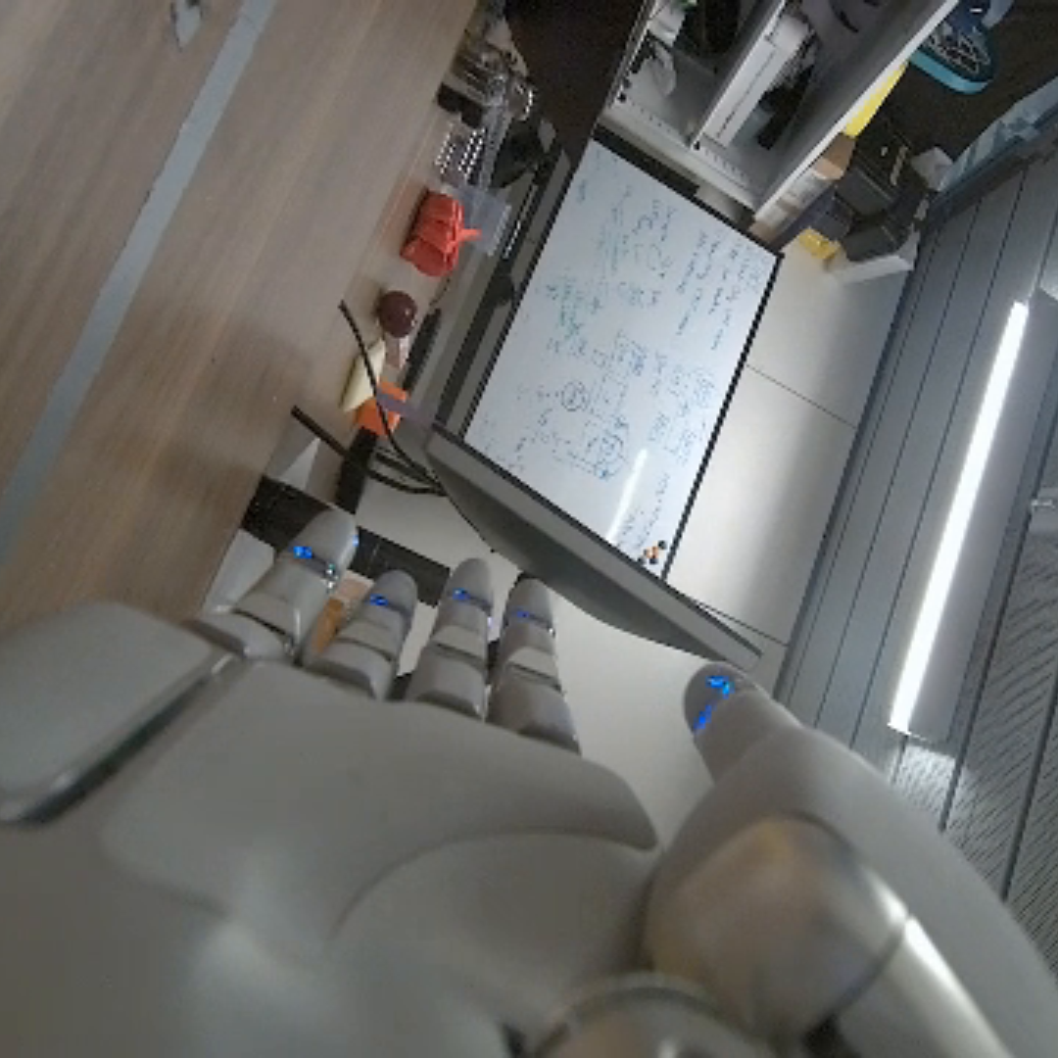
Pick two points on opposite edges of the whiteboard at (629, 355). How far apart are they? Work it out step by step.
Actual size ≈ 71.0 cm
Edge pixels: (518, 310), (725, 395)
Size in pixels = √((725 - 518)² + (395 - 310)²) = 224 px
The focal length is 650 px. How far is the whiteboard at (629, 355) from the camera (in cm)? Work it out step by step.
Depth = focal length · actual size / size in pixels = 650 · 71.0 / 224 = 206.0 cm
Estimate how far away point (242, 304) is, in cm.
32.8
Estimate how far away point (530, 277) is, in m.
2.021
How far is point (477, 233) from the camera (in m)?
0.910
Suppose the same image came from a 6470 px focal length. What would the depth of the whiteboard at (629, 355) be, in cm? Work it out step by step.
Depth = focal length · actual size / size in pixels = 6470 · 71.0 / 224 = 2050.8 cm
